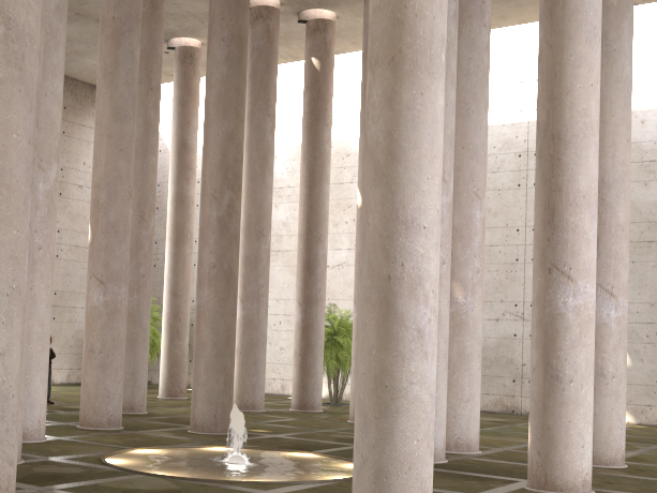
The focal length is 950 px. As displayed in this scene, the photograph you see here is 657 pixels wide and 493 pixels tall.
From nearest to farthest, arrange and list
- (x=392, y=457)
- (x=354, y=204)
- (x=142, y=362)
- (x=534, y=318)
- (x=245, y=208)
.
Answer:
1. (x=392, y=457)
2. (x=534, y=318)
3. (x=142, y=362)
4. (x=245, y=208)
5. (x=354, y=204)

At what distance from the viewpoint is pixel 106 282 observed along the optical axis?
17563 mm

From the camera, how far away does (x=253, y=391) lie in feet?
77.0

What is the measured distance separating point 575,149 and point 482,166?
14.3 feet

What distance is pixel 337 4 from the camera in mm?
24922

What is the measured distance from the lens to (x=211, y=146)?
59.2 feet

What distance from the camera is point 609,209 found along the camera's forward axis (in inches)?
623

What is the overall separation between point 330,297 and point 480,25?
1442cm

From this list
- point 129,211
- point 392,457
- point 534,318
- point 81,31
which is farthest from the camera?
point 81,31

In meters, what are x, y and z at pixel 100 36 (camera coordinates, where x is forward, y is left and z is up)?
(18.22, 4.40, 4.04)

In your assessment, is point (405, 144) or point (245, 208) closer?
point (405, 144)

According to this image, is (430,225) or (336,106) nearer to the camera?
(430,225)

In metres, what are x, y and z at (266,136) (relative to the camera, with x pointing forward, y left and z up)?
(24.15, 1.58, 2.78)

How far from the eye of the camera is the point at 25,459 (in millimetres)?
12825

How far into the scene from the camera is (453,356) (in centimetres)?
1653

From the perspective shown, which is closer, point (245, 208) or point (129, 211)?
point (129, 211)

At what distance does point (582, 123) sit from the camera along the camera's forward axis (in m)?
12.7

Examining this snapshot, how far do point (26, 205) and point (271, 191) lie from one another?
15081mm

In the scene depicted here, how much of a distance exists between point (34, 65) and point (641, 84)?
66.0ft

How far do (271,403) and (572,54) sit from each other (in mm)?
16371

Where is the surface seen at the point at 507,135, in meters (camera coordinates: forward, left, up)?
(27.77, -5.06, 3.14)

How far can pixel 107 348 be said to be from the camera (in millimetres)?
17464

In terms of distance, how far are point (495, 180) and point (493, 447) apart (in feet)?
38.4
